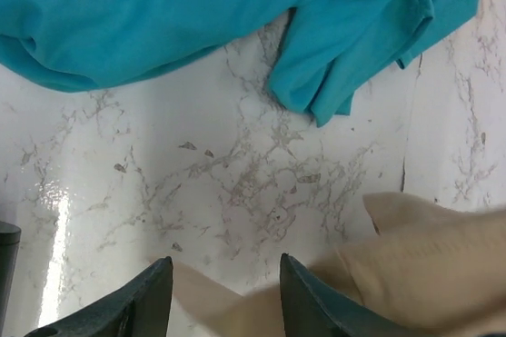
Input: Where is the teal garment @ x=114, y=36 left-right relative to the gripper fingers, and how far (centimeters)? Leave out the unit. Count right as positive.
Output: -8.0
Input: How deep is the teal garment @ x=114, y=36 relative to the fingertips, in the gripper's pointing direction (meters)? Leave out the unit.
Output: 0.182
